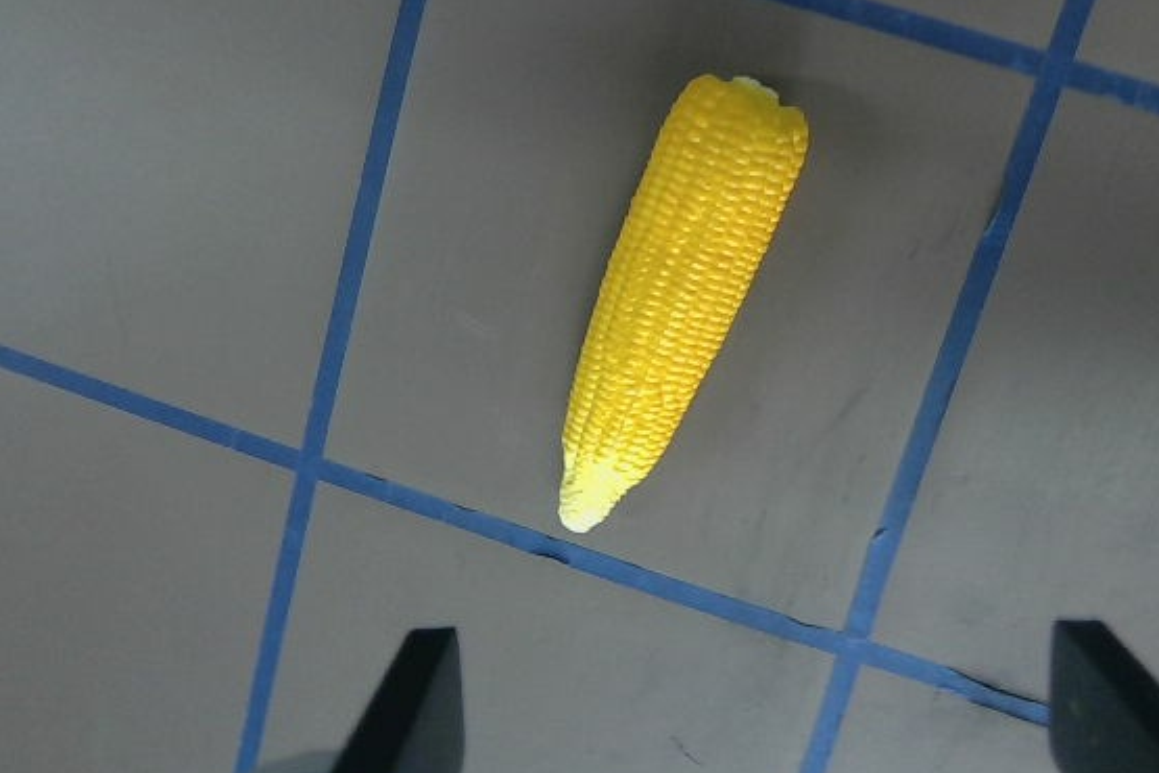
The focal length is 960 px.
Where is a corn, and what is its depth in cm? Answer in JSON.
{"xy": [723, 166], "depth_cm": 32.3}
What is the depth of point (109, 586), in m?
0.435
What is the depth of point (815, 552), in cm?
38.9
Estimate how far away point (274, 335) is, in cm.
40.4
